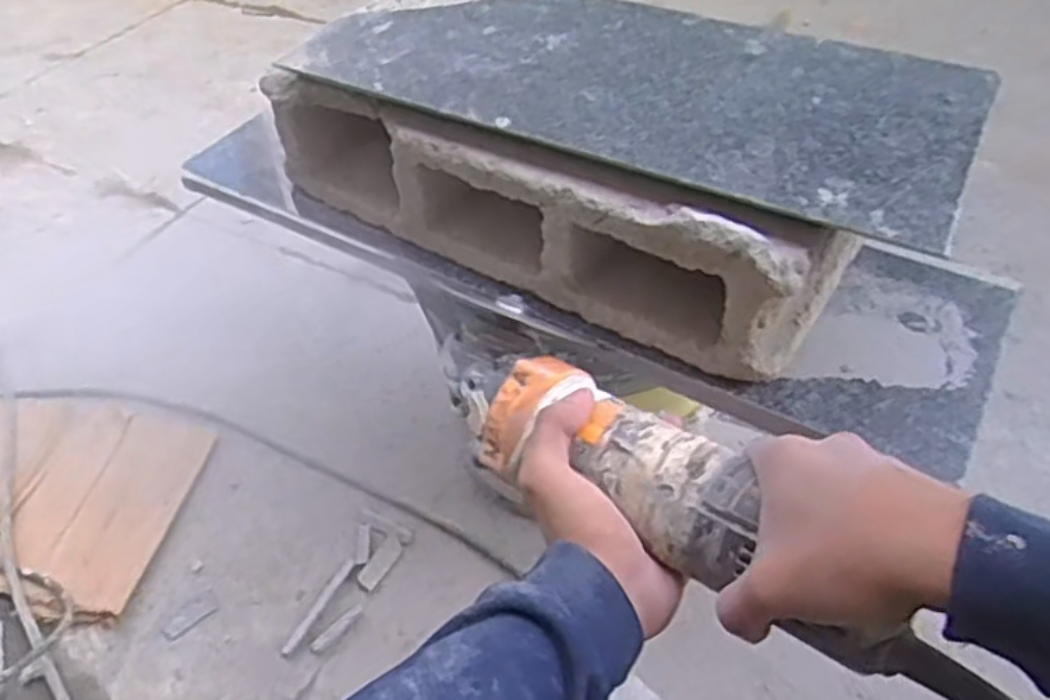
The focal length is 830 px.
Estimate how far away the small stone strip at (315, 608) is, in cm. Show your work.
Opposite edges: (353, 558), (283, 656)
Physical size ≈ 10.8 cm
Apparent size = √((353 - 283)² + (656 - 558)²) = 120 px
Distance = focal length · physical size / apparent size = 830 · 10.8 / 120 = 74.7 cm
